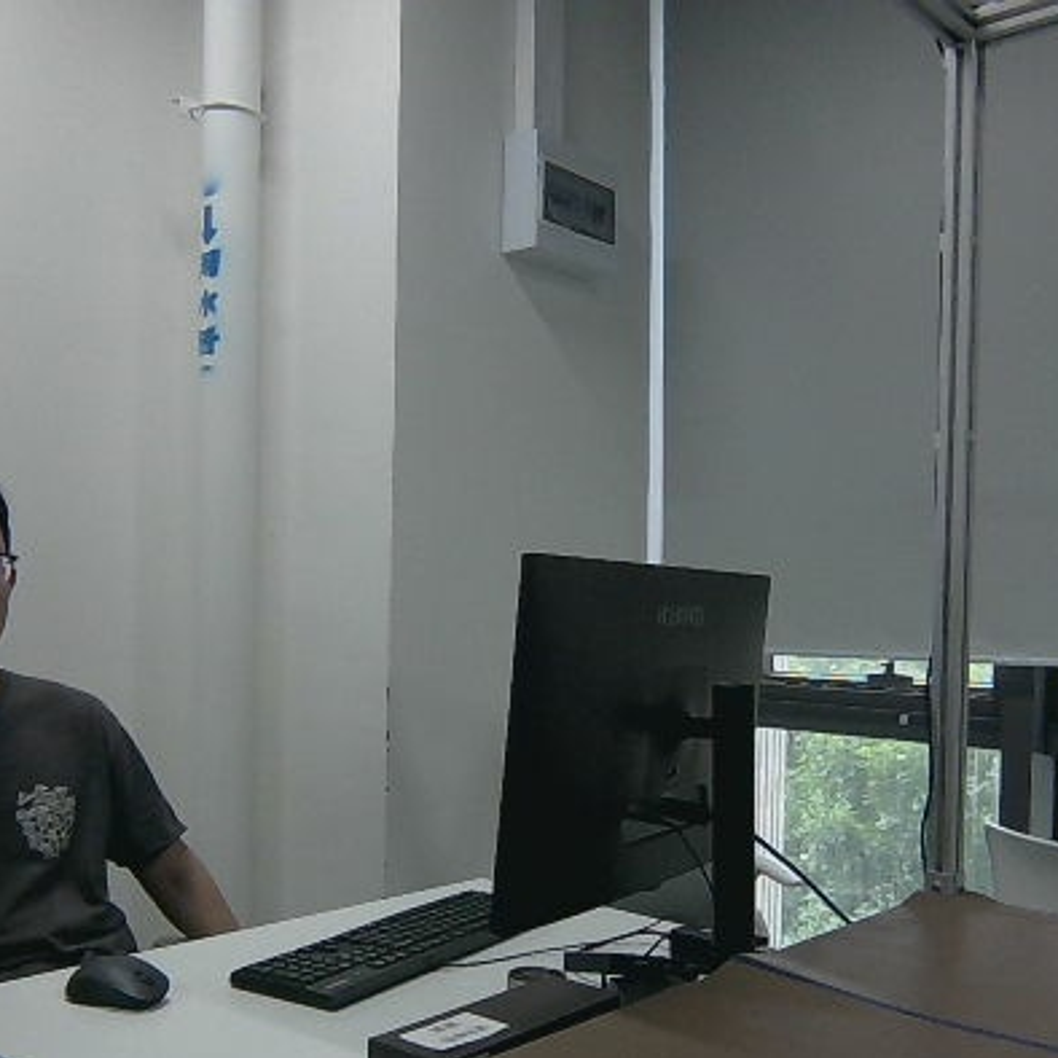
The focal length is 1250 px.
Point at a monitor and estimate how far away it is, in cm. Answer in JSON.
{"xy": [618, 806], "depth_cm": 115.6}
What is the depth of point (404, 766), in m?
2.423
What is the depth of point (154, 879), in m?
1.790
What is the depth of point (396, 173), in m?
2.354
